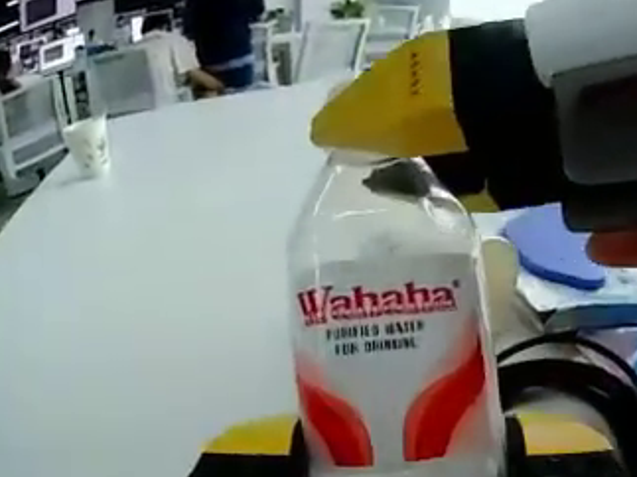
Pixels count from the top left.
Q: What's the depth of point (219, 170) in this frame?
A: It's about 0.530m away.
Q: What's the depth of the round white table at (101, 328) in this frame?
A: It's about 0.282m away.
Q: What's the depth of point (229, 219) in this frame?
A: It's about 0.408m away.
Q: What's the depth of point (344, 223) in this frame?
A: It's about 0.099m away.
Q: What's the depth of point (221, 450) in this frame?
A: It's about 0.090m away.
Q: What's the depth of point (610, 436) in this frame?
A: It's about 0.157m away.
